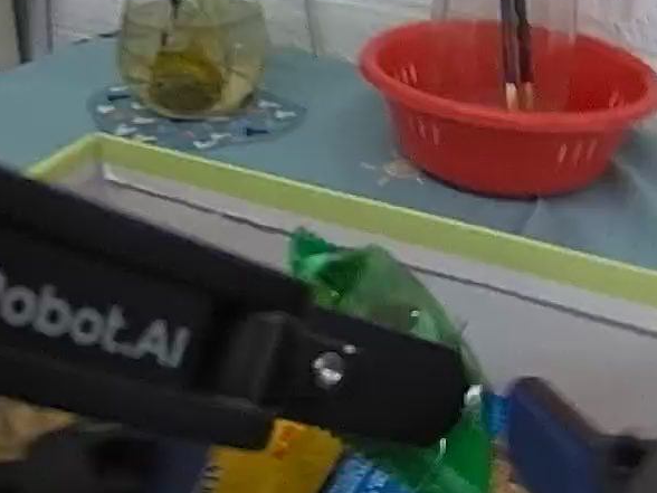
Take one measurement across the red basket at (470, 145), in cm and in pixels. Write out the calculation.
Physical size ≈ 13.6 cm
Edge pixels: (383, 94), (628, 127)
Size in pixels = √((628 − 383)² + (127 − 94)²) = 247 px
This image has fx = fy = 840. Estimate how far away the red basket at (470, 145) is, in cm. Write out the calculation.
Distance from the camera = focal length × physical size ÷ size in pixels = 840 × 13.6 ÷ 247 = 46.3 cm
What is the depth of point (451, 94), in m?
0.534
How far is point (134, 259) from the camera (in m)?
0.064
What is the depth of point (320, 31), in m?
0.672
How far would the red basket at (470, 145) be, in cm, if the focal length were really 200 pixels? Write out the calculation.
Distance from the camera = focal length × physical size ÷ size in pixels = 200 × 13.6 ÷ 247 = 11.0 cm
